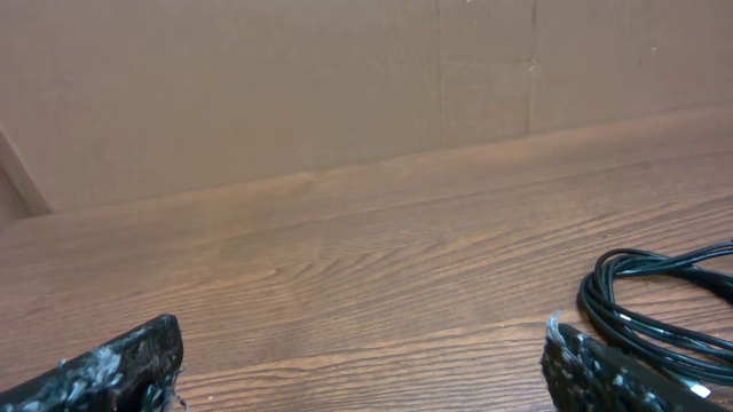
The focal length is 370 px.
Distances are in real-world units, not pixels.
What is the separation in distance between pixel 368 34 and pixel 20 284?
556 millimetres

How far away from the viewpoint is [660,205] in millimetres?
403

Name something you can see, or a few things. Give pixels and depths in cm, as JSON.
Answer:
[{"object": "brown cardboard wall", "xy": [286, 79], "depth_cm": 55.9}, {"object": "coil", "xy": [657, 300], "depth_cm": 29.7}]

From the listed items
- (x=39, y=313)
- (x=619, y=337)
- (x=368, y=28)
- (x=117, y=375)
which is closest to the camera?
(x=117, y=375)

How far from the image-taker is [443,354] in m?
0.28

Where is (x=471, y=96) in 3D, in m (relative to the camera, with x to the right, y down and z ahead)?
(0.166, -0.176, 0.595)

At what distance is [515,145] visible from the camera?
59.1 cm

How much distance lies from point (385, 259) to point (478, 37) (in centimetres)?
37.7

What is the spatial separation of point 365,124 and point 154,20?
33.0cm

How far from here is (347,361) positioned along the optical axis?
0.29 m

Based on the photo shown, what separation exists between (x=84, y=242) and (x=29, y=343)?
7.93 inches

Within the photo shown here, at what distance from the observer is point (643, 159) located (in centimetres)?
49.5

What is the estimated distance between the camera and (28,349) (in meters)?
0.35

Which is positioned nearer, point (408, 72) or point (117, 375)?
point (117, 375)

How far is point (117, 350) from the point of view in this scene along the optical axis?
2.84 inches

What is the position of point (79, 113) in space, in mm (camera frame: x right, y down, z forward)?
(-436, -141, 557)

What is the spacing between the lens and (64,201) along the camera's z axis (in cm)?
62.3
